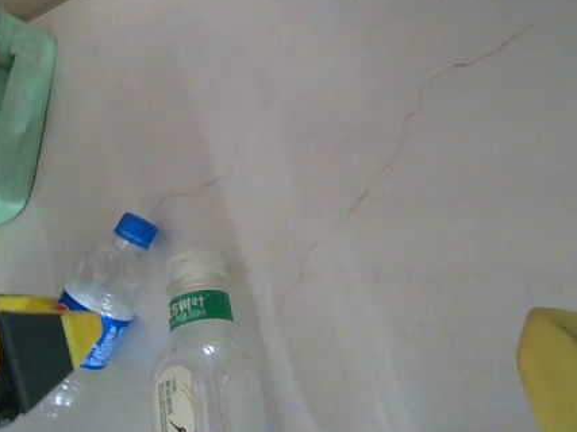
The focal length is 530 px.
Question: In a straight line, how far is the blue cap @ (134, 227) from the fingertips in inches? Number only.
Answer: 12.8

Question: remaining end effector advance to the blue-capped bottle @ (107, 278) in inches? Number only.
Answer: 9.0

Question: Which direction and how far sideways to align the fingertips with the blue-capped bottle @ (107, 278) in inches? Number only. Count right as positive.
Answer: -4.2

Question: Tell me whether the green label @ (208, 304) is left or right of the end effector.
Answer: left

Question: how far ahead along the gripper direction is the green label @ (208, 304)
Use inches. Number only.
Answer: 7.0

